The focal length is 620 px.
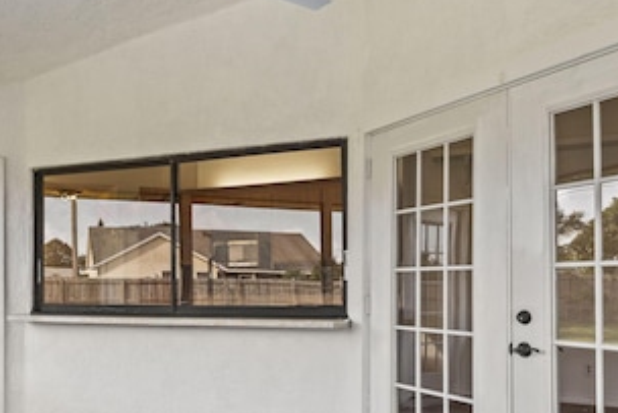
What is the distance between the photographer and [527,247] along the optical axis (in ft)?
9.59

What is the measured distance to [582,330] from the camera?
8.97ft

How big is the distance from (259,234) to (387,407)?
129 centimetres

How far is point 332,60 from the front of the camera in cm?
386

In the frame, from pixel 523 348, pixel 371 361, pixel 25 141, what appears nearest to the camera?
pixel 523 348

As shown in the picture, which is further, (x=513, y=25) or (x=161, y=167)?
(x=161, y=167)

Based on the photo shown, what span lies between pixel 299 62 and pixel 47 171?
6.33ft

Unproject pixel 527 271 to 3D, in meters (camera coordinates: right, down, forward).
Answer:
(0.91, 0.30, 2.92)

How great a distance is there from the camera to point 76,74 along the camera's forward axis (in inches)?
168

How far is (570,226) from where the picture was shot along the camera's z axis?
9.28ft

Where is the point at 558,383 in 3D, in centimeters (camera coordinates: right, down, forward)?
(100, 75, 279)

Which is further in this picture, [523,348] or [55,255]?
[55,255]

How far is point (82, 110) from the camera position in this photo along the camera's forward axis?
424 cm

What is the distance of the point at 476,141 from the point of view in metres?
3.19

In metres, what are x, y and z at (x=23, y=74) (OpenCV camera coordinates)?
(-2.02, -0.94, 4.20)

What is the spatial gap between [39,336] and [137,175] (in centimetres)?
134

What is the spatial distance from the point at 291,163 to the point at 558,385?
6.37 ft

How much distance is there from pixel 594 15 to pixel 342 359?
2048 millimetres

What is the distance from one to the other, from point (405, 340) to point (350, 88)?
1.47 m

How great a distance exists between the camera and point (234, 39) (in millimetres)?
4049

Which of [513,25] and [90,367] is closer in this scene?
[513,25]

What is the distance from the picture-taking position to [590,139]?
110 inches

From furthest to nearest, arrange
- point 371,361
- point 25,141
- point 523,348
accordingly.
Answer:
point 25,141
point 371,361
point 523,348
